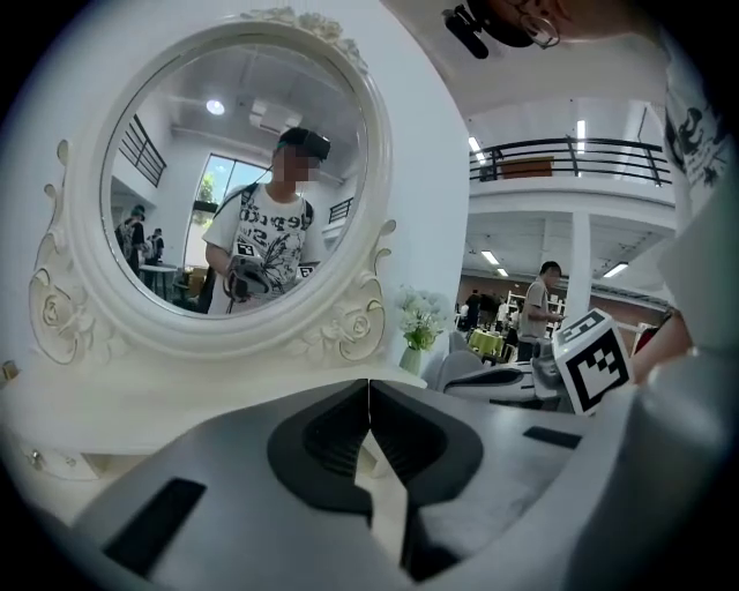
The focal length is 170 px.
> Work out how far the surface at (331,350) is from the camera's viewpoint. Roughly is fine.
About 13 in
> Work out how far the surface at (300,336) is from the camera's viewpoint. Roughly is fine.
About 11 in
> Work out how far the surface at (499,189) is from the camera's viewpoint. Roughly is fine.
About 79 in
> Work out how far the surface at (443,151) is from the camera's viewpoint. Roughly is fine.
About 21 in
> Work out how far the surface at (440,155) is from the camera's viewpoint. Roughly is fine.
About 20 in
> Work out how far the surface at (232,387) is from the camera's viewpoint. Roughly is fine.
About 8 in
